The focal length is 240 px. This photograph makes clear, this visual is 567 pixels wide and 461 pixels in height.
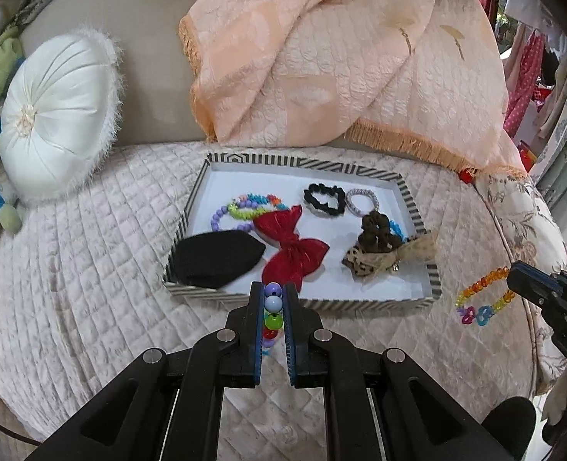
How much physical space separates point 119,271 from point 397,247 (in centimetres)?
36.7

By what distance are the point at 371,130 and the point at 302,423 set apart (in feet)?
1.549

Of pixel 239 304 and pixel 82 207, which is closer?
pixel 239 304

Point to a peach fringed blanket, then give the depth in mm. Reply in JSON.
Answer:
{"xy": [352, 66], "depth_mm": 330}

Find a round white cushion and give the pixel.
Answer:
(55,117)

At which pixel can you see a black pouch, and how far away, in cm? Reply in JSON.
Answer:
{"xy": [217, 263], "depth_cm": 24.2}

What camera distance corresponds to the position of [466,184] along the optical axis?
1.583 feet

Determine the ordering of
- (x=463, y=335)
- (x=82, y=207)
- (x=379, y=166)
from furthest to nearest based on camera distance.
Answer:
(x=379, y=166) → (x=82, y=207) → (x=463, y=335)

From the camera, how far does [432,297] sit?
23.5cm

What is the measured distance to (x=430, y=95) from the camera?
1.160 ft

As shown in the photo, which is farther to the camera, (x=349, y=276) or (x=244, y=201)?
(x=244, y=201)

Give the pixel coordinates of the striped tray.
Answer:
(308,301)

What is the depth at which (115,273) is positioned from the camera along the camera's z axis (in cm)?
25.5

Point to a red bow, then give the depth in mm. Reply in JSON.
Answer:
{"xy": [294, 248], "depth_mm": 276}

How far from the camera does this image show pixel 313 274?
0.928 ft

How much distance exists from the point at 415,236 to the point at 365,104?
0.789 feet

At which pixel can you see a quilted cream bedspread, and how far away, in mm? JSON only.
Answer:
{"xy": [82, 271], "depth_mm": 246}

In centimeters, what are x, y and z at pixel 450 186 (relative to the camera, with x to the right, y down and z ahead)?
(38.4, -10.2, 44.3)

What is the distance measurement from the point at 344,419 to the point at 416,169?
0.524 metres

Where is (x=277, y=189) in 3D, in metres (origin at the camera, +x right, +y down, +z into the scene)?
(-0.009, -0.062, 0.362)

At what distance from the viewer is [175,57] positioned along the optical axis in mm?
338

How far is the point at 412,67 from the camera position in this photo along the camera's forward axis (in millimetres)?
319

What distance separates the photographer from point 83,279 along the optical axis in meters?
0.239
